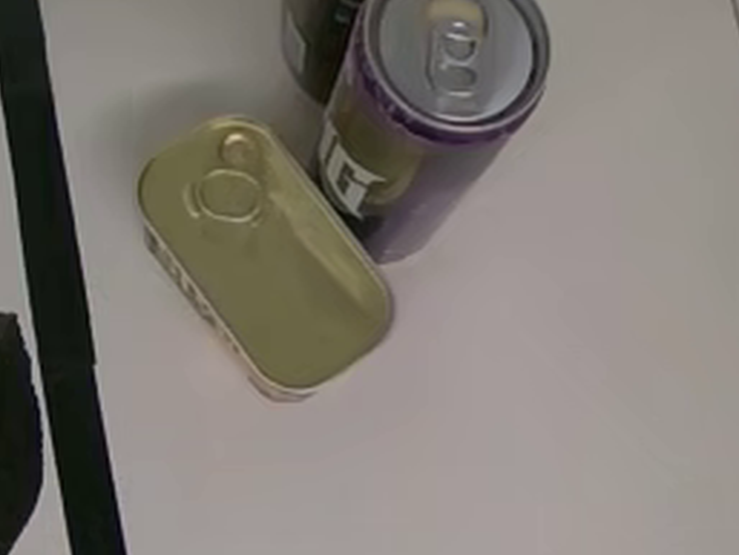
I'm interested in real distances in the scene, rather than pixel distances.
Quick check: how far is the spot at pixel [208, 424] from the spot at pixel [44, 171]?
about 4.5 inches
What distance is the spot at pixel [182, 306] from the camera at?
about 17.4 inches
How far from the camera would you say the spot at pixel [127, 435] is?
about 16.8 inches
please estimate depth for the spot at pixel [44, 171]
about 17.6 inches
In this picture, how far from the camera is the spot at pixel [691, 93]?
about 19.6 inches
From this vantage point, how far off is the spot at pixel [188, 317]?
about 17.3 inches
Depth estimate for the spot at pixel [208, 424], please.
about 17.0 inches
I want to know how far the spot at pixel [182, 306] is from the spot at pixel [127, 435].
about 2.1 inches
